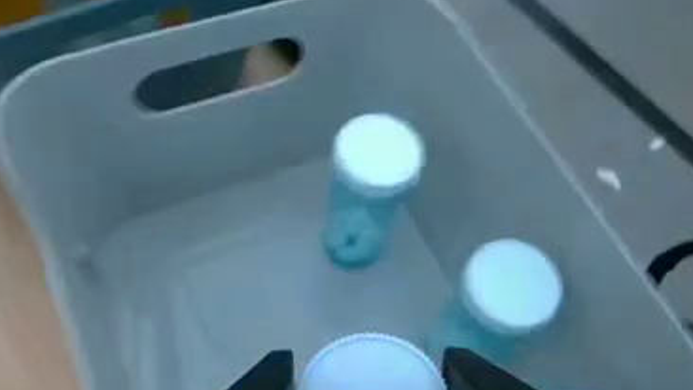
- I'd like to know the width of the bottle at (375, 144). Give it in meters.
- 0.023 meters
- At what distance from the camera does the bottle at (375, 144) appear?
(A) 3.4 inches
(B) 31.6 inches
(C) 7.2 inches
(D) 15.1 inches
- (C)
